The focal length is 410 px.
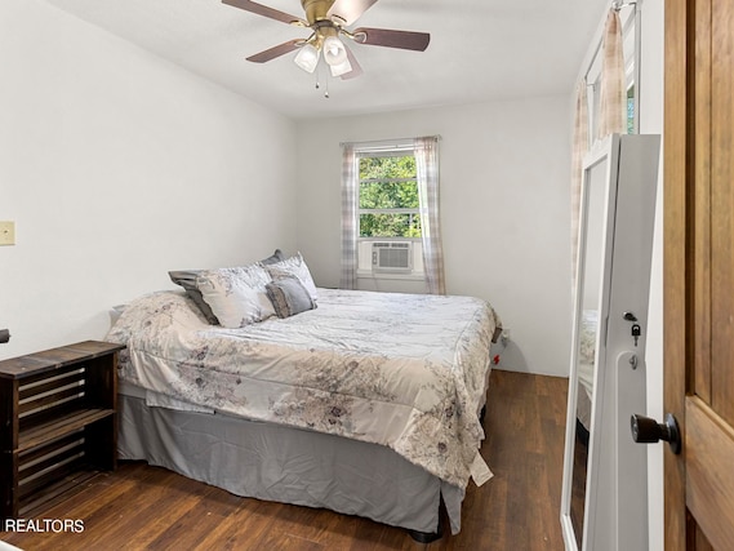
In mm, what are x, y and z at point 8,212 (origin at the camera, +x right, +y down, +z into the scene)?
(-1841, -325, 2176)

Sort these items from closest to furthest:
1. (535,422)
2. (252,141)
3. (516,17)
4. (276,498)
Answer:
(276,498)
(516,17)
(535,422)
(252,141)

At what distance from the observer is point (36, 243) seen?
231cm

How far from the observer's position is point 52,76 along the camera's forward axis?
7.73 feet

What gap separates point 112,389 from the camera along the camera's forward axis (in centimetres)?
233

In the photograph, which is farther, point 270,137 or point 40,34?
point 270,137

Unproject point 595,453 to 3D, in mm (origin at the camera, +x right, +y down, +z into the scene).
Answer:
(755, 588, 1329)

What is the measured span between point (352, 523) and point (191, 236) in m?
2.45

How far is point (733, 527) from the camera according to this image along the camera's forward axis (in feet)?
1.83

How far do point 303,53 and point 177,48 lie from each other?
1.19 metres

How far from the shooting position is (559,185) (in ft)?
12.5

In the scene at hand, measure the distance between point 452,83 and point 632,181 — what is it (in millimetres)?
2626

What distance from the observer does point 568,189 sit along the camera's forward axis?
148 inches

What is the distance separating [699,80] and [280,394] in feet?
6.30

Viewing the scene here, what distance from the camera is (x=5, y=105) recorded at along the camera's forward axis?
7.02 ft

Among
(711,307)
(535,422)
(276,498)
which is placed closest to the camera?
(711,307)

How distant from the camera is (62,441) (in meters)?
2.35

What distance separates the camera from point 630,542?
1.26 m

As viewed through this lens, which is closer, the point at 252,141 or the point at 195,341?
the point at 195,341

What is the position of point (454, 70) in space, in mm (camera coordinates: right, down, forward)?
(698, -1622, 3224)

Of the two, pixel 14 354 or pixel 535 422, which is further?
pixel 535 422

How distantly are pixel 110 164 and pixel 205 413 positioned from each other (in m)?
1.72

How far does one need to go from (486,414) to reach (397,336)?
119 centimetres
